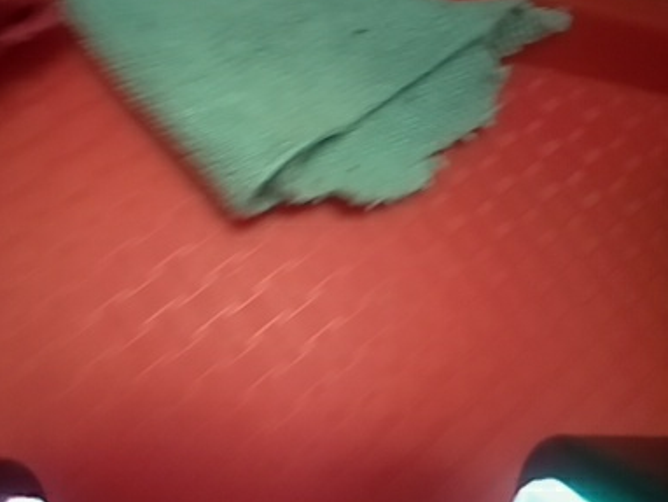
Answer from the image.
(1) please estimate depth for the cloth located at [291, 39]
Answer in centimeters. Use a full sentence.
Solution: Seen from the camera, the cloth located at [291, 39] lies at a depth of 12.9 centimeters.
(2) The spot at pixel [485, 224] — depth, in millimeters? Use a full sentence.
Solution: The depth of the spot at pixel [485, 224] is 138 millimeters.
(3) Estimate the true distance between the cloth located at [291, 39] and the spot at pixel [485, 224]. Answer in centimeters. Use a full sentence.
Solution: distance from the cloth located at [291, 39] to the spot at pixel [485, 224] is roughly 6.1 centimeters
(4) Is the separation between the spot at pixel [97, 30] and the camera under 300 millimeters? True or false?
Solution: true
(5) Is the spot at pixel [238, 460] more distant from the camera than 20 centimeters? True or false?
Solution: false
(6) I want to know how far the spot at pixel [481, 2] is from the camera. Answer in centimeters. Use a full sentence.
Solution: The range from the camera to the spot at pixel [481, 2] is 14.0 centimeters.
